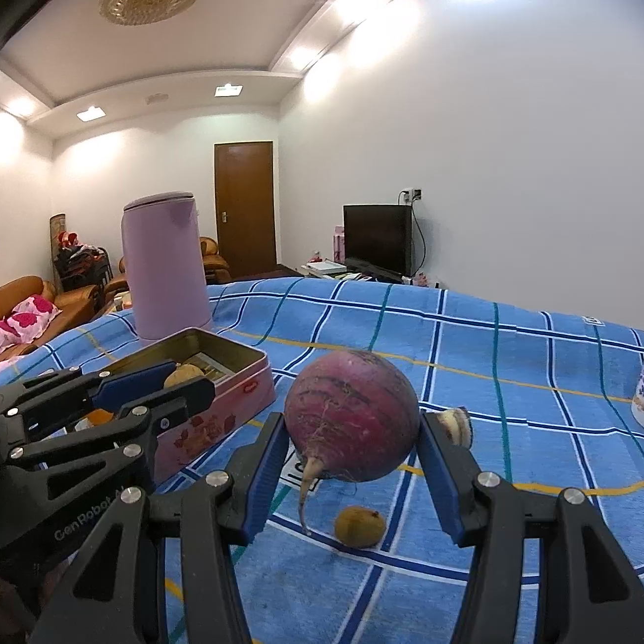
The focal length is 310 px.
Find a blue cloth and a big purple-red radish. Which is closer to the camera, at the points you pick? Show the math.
Blue cloth: pixel (546, 385), depth ≈ 30.2 cm
Big purple-red radish: pixel (350, 407), depth ≈ 9.5 cm
Comparison: 9.5 < 30.2
Closer to the camera: big purple-red radish
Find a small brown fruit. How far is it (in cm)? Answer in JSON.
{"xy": [359, 526], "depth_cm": 14.5}
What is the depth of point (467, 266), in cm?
154.1
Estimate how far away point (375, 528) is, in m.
0.147
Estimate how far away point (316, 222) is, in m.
3.065
